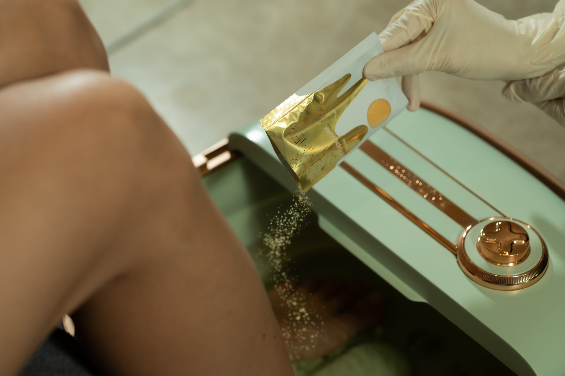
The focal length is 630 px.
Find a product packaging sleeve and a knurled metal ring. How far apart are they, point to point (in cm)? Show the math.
Product packaging sleeve: pixel (333, 115), depth: about 57.4 cm
Knurled metal ring: pixel (501, 279), depth: about 60.5 cm
Difference in the image plane: about 22.5 cm
Depth difference = 60.5 - 57.4 = 3.1 cm
Straight-line distance = sqrt(difference in the image plane^2 + depth difference^2) = sqrt(22.5^2 + 3.1^2) = 22.7 cm
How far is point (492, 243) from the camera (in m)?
0.621
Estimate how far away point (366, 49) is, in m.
0.563
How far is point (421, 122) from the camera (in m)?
0.755
